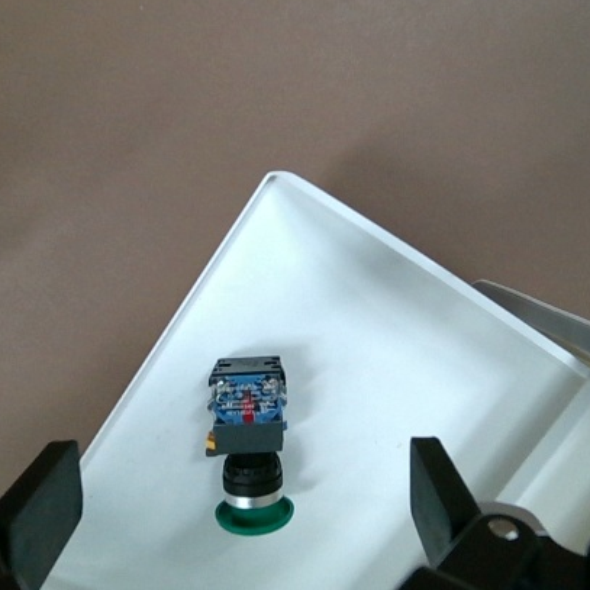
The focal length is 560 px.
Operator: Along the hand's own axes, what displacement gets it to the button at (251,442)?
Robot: left: 0.002 metres / down: 0.044 metres / forward: 0.094 metres
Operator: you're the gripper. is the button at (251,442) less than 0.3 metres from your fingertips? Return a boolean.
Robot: true
